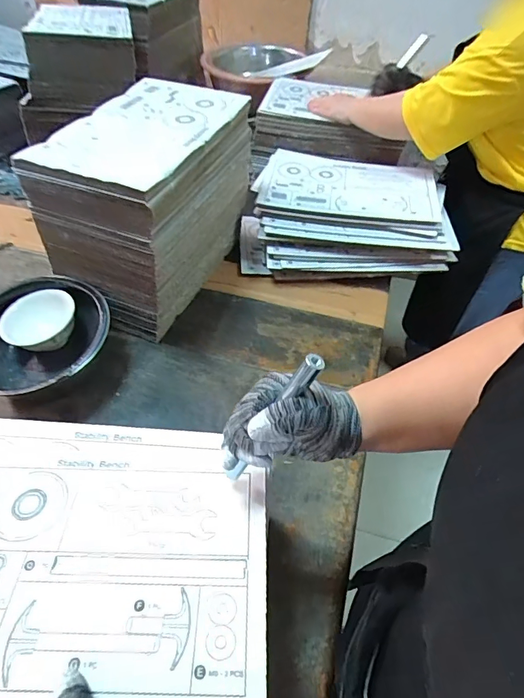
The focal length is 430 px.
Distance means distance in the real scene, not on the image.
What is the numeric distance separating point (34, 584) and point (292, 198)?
82.7 cm

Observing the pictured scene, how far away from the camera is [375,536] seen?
1265mm

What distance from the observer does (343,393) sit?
0.372 m

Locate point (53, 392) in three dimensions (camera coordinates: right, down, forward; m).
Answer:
(-0.357, 0.076, 0.719)

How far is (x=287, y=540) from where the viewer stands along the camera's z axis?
0.580m

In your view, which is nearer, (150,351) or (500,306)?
(150,351)

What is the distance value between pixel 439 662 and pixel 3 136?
5.228 ft

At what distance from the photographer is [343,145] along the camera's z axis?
113.6cm

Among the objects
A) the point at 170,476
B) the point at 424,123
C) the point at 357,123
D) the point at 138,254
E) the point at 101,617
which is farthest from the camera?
the point at 357,123

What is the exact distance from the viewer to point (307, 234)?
3.008ft

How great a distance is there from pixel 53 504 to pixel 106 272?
0.426 metres

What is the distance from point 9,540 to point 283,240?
0.727m

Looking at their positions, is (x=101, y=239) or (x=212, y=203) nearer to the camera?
(x=101, y=239)

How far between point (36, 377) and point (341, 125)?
925mm

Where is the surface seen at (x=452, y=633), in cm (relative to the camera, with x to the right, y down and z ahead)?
(8.7, 13.0, 19.0)

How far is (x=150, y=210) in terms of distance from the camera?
23.82 inches

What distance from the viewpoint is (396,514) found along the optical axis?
1284 mm

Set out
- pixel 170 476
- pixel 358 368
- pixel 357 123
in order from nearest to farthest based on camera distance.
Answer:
1. pixel 170 476
2. pixel 358 368
3. pixel 357 123

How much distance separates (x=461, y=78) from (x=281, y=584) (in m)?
0.909

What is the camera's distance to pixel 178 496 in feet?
1.402

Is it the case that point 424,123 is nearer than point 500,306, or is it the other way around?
point 424,123

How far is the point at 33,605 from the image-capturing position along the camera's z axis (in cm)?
34.5

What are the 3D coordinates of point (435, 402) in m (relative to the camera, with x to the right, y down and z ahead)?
(0.142, 0.045, 0.354)
